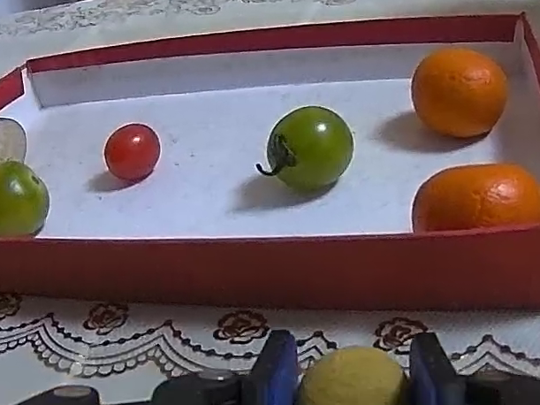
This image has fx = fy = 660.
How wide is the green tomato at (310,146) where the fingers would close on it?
I'd estimate 3.3 cm.
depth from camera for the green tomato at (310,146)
I'd estimate 25.7 cm.
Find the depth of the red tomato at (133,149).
About 29.7 cm.
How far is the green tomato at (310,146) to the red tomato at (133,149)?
They're about 9.5 cm apart.
